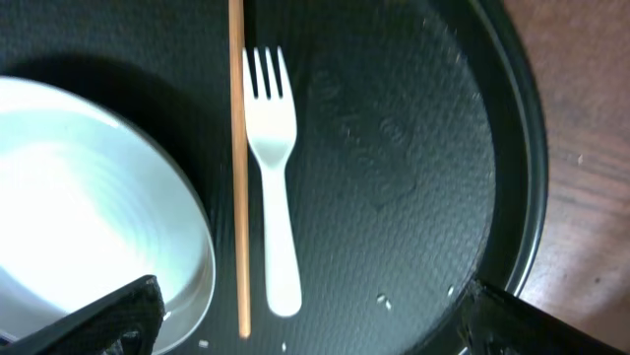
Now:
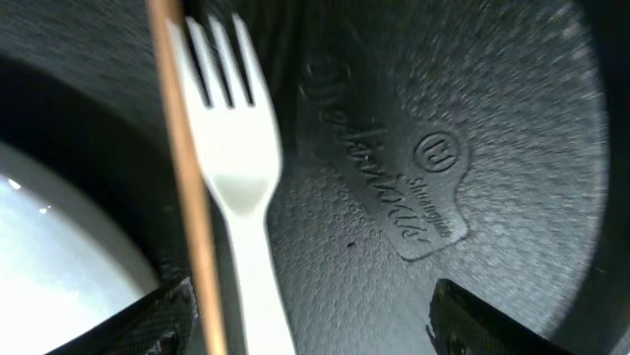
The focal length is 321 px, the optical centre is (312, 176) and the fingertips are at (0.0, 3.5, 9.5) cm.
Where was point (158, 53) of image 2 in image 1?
[230, 66]
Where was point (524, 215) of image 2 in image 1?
[447, 173]
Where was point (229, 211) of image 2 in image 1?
[262, 163]
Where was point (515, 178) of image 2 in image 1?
[438, 148]
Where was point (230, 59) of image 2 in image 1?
[272, 70]
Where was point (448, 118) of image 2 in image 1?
[396, 109]
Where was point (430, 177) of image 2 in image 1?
[388, 146]
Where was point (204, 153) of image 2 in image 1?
[250, 126]
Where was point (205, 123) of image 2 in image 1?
[253, 109]
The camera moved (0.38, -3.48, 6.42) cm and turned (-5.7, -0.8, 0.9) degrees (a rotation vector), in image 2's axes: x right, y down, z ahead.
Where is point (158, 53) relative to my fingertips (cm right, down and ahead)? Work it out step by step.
Match in image 1: (230, 66)
Lens distortion: small
Corrected for the turn = (230, 66) rotated by (5.7, 0.8, -0.9) degrees = (230, 31)
Disparity in x = 230 − 158 = 72 px
Pixels from centre = 230 − 312 = -82 px
Depth = (focal length × move right − pixels from centre × move ahead) / disparity = (321 × 0.38 − (-82) × 6.42) / 72 = (121.98 − (-526.44)) / 72 = 648.42 / 72 = 9.0 cm
Right of the camera = (x − centre x) × depth / focal length = (158 − 312) × 9.0 / 321 = -4.3 cm
Down from the camera = (y − centre y) × depth / focal length = (53 − 176) × 9.0 / 321 = -3.4 cm
Offset = (right, down, depth) − fingertips = (-4.3, -3.4, 9.0) − (0.0, 3.5, 9.5) = (-4.3, -6.9, -0.5) cm
Would the fingertips close on that exact spot? no
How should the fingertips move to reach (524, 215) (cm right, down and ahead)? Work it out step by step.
Match in image 1: (447, 173)
Lens distortion: small
Corrected for the turn = (447, 173) rotated by (5.7, 0.8, -0.9) degrees = (453, 139)
Disparity in y = 139 − 215 = -76 px
Pixels from centre = 139 − 176 = -37 px
Depth = (focal length × move down − pixels from centre × move ahead) / disparity = (321 × (-3.48) − (-37) × 6.42) / (-76) = (-1117.08 − (-237.54)) / (-76) = -879.54 / (-76) = 11.6 cm
Right of the camera = (x − centre x) × depth / focal length = (524 − 312) × 11.6 / 321 = 7.7 cm
Down from the camera = (y − centre y) × depth / focal length = (215 − 176) × 11.6 / 321 = 1.4 cm
Offset = (right, down, depth) − fingertips = (7.7, 1.4, 11.6) − (0.0, 3.5, 9.5) = (7.7, -2.1, 2.1) cm
Would the fingertips close on that exact spot? no
